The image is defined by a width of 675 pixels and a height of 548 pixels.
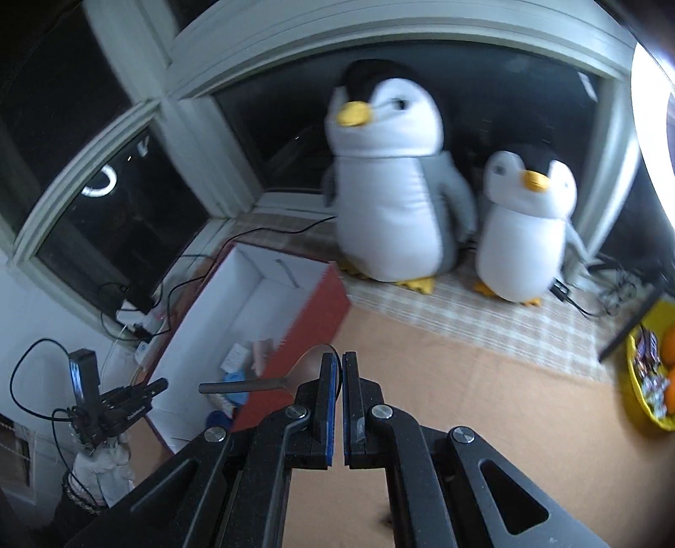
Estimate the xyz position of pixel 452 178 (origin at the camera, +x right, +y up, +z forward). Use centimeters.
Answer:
(12.7, 12.8, 25.2)

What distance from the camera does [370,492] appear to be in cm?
23.6

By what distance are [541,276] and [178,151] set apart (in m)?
0.674

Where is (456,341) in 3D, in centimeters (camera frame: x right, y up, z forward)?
(15.3, -6.3, 30.9)

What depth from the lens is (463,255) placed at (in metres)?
0.379

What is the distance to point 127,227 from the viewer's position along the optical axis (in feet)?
1.320

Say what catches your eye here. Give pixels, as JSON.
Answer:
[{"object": "metal spoon", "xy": [270, 381]}]

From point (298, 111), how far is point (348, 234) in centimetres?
23.4

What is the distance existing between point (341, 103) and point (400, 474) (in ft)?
0.969

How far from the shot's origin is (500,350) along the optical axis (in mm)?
284

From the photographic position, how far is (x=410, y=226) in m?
0.284

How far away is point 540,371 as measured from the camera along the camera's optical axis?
249 millimetres

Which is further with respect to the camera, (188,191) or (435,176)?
(188,191)

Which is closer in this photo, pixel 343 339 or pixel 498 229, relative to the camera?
pixel 498 229

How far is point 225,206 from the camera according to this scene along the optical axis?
22.34 inches

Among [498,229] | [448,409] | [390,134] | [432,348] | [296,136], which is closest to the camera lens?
[390,134]

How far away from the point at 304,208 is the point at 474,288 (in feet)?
1.216

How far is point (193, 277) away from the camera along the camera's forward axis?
1.725 feet
